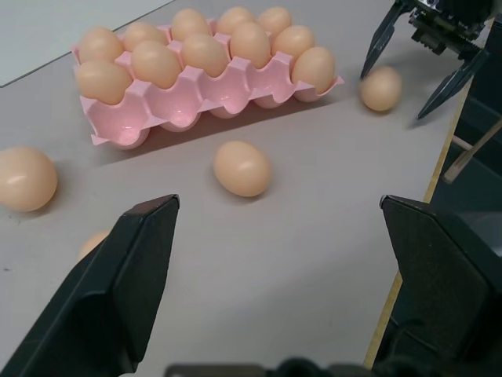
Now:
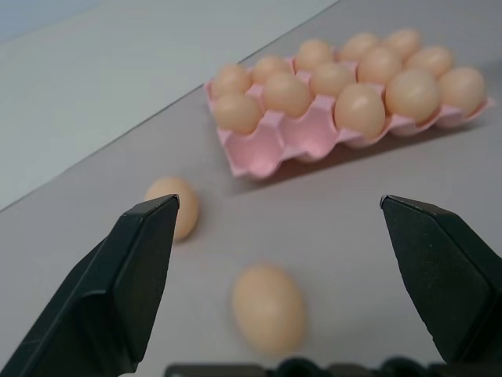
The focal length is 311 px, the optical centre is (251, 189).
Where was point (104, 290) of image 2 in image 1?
on the gripper
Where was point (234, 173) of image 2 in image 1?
[95, 143]
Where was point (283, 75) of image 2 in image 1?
[151, 43]
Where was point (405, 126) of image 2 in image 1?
[265, 99]
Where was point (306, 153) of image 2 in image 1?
[169, 122]
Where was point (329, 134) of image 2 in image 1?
[196, 105]
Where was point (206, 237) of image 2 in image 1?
[67, 208]
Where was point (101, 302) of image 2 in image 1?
on the gripper
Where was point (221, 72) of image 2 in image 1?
[88, 36]
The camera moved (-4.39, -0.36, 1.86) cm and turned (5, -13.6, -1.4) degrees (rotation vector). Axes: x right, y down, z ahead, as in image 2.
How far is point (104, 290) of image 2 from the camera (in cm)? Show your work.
In image 1: it moves with the camera, so can't triangulate
Estimated depth ≈ 5.8 cm
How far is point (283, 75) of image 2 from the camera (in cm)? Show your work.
In image 1: (151, 43)
Lens distortion: small
With the camera's turn undone = (151, 43) rotated by (-5, 13.6, 1.4) degrees = (233, 79)
Disparity in x = 233 − 283 = -50 px
Pixels from centre = 233 − 251 = -18 px
Depth = (focal length × move right − pixels from centre × move ahead) / disparity = (311 × (-4.39) − (-18) × 1.86) / (-50) = (-1365.29 − (-33.48)) / (-50) = -1331.81 / (-50) = 26.6 cm
